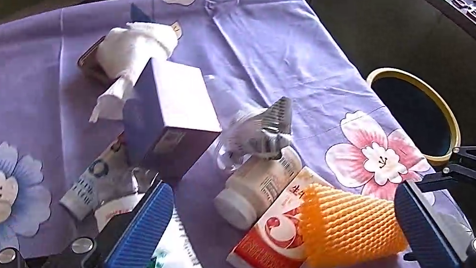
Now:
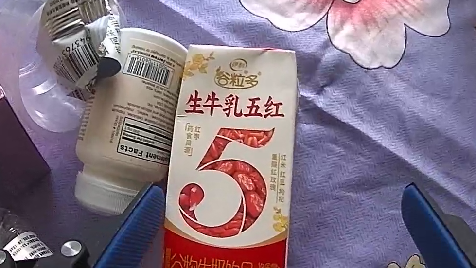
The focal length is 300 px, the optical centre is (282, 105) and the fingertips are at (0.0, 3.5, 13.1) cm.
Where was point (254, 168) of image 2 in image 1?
[306, 227]
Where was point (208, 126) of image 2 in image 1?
[296, 202]
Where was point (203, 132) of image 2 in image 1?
[293, 202]
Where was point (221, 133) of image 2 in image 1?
[299, 208]
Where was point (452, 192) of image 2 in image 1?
out of view
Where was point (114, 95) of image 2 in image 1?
[270, 167]
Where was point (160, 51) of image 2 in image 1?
[294, 162]
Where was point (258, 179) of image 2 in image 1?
[304, 233]
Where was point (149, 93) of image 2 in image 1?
[284, 176]
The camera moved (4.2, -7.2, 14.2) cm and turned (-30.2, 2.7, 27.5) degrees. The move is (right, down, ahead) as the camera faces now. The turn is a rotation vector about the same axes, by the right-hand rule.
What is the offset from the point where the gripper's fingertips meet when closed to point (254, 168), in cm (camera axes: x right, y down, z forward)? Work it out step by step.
In image 1: (306, 227)
Lens distortion: too large to triangulate
Depth by eye: about 12.0 cm
Right of the camera = (x - centre x) * depth / focal length = (254 - 282) * 12.0 / 300 = -1.1 cm
Down from the camera = (y - centre y) * depth / focal length = (168 - 105) * 12.0 / 300 = 2.5 cm
From the fingertips = (right, down, depth) - fingertips = (-1.1, 2.5, 12.0) - (0.0, 3.5, 13.1) = (-1.1, -1.0, -1.1) cm
If I closed now, would that point be between the fingertips? maybe
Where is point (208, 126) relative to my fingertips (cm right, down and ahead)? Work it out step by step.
In image 1: (296, 202)
Lens distortion: small
With the camera's turn undone = (296, 202) rotated by (30.2, -2.7, -27.5) degrees = (287, 32)
Parallax in y = 32 - 126 = -94 px
Pixels from centre = 32 - 105 = -73 px
Depth = (focal length * move down - pixels from centre * move ahead) / parallax = (300 * (-7.2) - (-73) * 14.2) / (-94) = (-2160 - (-1036.6)) / (-94) = -1123.4 / (-94) = 12.0 cm
Right of the camera = (x - centre x) * depth / focal length = (208 - 282) * 12.0 / 300 = -3.0 cm
Down from the camera = (y - centre y) * depth / focal length = (126 - 105) * 12.0 / 300 = 0.8 cm
From the fingertips = (right, down, depth) - fingertips = (-3.0, 0.8, 12.0) - (0.0, 3.5, 13.1) = (-3.0, -2.7, -1.1) cm
If I closed now, would that point be between the fingertips? no
